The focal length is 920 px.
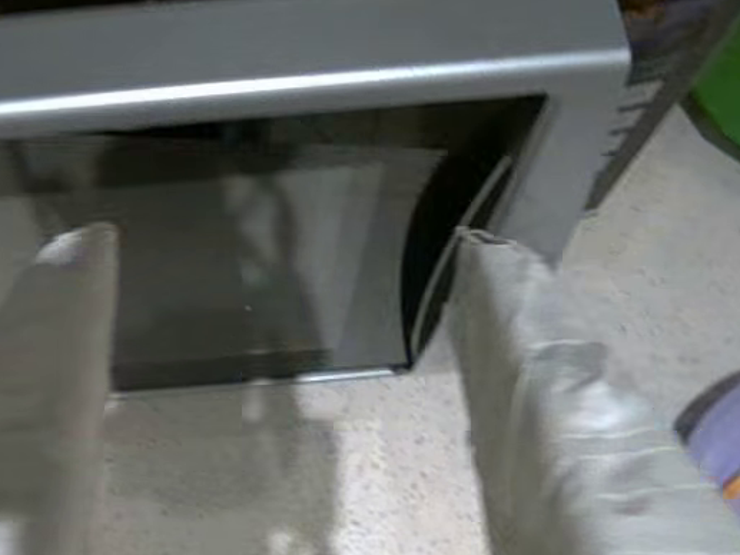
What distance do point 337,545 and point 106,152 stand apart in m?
0.277

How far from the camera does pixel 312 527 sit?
0.457 m

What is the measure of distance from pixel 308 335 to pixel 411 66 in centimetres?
20.7

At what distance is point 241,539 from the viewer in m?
0.451

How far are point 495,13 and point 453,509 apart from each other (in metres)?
0.296

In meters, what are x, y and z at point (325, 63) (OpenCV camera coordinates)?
(-0.011, -0.051, 0.223)

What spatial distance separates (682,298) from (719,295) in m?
0.020

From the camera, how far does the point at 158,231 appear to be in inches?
11.45

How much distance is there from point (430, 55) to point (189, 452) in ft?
0.972

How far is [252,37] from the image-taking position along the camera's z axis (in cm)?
22.4

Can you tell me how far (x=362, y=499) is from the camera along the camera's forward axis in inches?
18.28

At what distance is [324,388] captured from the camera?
0.482 metres

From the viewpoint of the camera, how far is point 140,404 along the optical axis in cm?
46.8

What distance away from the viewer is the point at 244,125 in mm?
238

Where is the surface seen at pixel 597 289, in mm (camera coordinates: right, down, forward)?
(119, 7, 525)

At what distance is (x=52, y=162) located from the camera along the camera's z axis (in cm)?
24.3

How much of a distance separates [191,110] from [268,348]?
0.216 meters

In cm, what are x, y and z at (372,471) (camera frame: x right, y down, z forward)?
(0.0, 9.8, 47.0)
